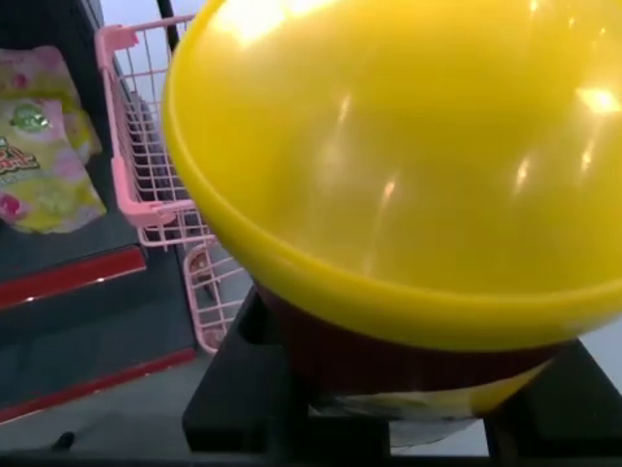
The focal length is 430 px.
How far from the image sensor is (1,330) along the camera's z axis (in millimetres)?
982

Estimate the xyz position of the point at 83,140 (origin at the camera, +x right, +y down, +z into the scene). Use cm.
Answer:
(-34.3, -14.0, 67.2)

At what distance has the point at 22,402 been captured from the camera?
93.1 cm

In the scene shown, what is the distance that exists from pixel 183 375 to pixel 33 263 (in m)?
0.515

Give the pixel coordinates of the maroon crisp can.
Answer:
(367, 349)

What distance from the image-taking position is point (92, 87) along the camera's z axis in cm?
63.2

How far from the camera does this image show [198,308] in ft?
3.416

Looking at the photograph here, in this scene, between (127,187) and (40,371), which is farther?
(40,371)

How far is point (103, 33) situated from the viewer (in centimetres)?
57.1

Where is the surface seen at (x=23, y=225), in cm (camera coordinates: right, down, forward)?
(-40.7, -1.2, 64.0)

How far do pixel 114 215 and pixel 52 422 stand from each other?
0.613m

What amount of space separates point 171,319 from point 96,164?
450 mm

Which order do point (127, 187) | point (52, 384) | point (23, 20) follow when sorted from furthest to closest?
1. point (52, 384)
2. point (23, 20)
3. point (127, 187)

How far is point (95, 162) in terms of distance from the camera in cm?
68.9

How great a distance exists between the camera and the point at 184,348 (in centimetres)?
99.6

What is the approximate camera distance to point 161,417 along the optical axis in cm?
102.0

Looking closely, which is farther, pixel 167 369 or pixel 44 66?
pixel 167 369

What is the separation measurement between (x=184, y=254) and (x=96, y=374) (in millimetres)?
320
